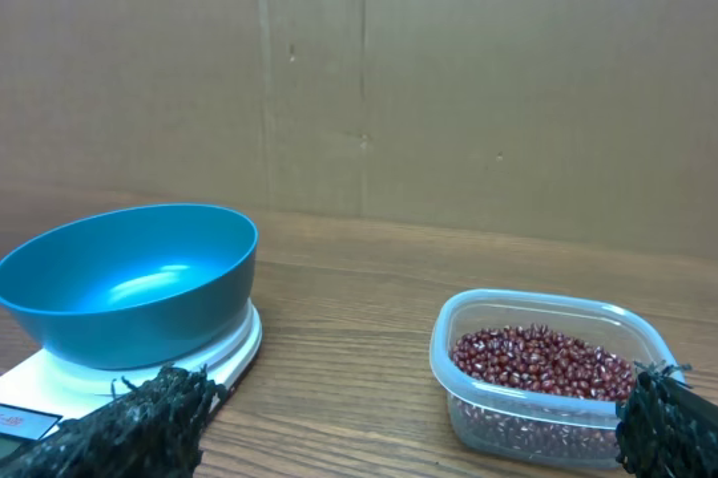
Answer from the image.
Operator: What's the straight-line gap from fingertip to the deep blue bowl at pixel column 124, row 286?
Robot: Approx. 380 mm.
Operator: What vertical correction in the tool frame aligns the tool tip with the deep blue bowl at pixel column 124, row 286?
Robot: Down 123 mm.
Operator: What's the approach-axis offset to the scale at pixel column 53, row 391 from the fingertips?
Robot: Approx. 150 mm.
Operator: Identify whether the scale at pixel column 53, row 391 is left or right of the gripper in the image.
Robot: Left.
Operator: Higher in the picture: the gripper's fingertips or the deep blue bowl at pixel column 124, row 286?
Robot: The deep blue bowl at pixel column 124, row 286.
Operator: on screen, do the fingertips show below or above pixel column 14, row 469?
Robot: Above.
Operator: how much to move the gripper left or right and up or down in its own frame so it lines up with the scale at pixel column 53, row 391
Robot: Left 254 mm and down 148 mm.
